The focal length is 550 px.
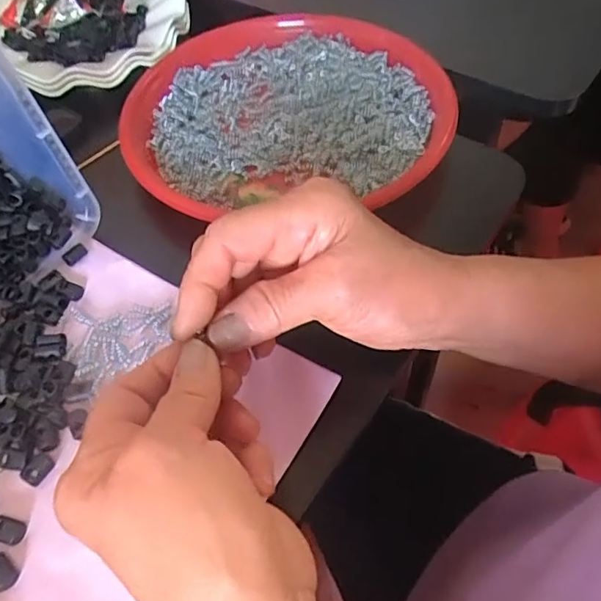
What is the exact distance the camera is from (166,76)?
1.436ft

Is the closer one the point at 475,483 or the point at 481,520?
the point at 481,520

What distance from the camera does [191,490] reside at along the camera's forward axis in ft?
0.571

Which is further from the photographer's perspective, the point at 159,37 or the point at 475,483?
the point at 475,483

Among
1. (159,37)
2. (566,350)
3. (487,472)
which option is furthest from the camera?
(487,472)

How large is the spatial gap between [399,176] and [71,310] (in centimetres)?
22.9

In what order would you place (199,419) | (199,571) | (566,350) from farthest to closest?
(566,350) > (199,419) > (199,571)

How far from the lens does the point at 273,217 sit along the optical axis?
23.0 cm

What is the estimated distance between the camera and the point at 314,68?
43.0cm

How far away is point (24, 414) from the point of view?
29.1 cm

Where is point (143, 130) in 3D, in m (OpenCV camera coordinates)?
(-0.117, -0.127, 0.409)

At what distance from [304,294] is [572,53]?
2.992ft

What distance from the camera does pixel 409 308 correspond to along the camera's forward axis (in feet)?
0.781

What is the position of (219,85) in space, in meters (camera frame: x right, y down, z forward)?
(-0.066, -0.177, 0.448)

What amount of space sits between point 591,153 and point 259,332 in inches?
28.87

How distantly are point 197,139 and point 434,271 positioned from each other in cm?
23.6

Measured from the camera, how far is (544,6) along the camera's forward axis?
0.732 metres

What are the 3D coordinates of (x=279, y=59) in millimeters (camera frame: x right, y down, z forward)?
(-18, -200, 454)

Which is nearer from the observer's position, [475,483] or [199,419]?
[199,419]

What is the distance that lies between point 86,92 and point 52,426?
0.912 ft

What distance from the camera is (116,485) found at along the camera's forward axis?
0.589 feet

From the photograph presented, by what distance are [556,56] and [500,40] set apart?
12.2 centimetres

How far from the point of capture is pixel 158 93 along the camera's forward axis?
0.433 meters
